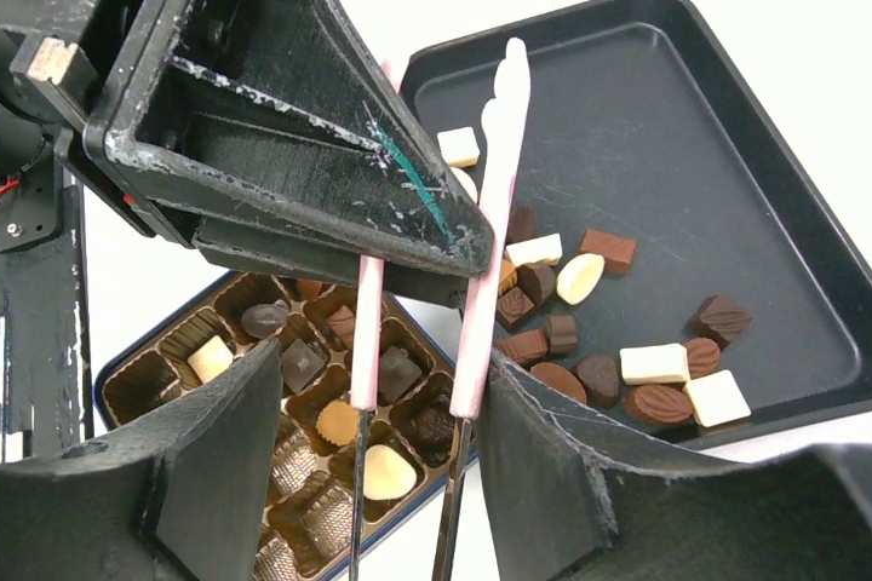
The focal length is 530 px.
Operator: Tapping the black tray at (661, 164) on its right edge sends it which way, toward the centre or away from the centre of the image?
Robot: toward the centre
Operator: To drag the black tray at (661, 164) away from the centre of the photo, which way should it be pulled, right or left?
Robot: right
